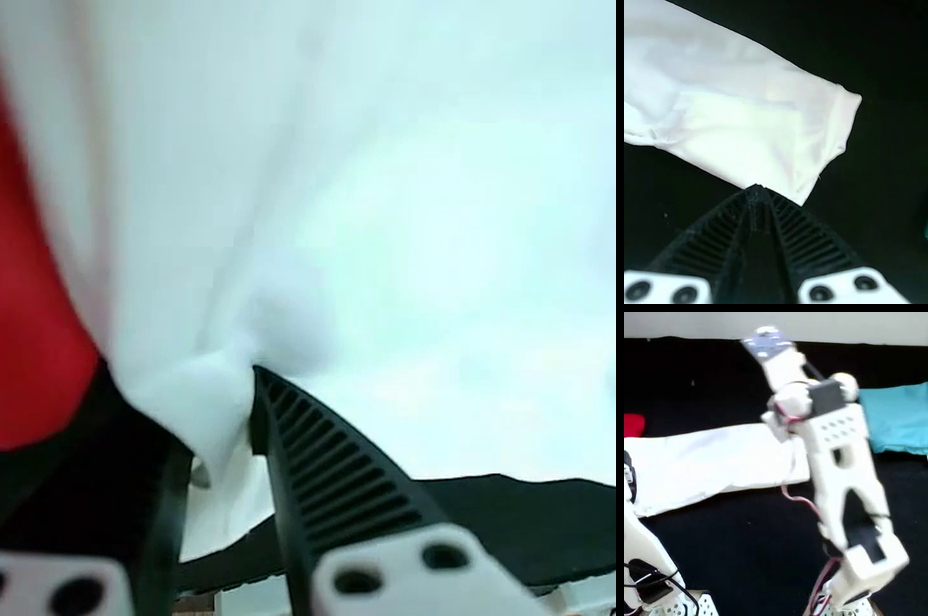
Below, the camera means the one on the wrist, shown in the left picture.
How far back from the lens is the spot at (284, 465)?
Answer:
5.1 in, roughly.
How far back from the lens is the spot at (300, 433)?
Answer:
5.4 in, roughly.
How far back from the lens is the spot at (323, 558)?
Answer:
4.0 in, roughly.
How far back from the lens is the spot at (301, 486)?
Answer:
4.8 in, roughly.
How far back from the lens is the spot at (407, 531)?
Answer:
4.3 in, roughly.
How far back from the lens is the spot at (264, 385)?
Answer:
6.3 in, roughly.
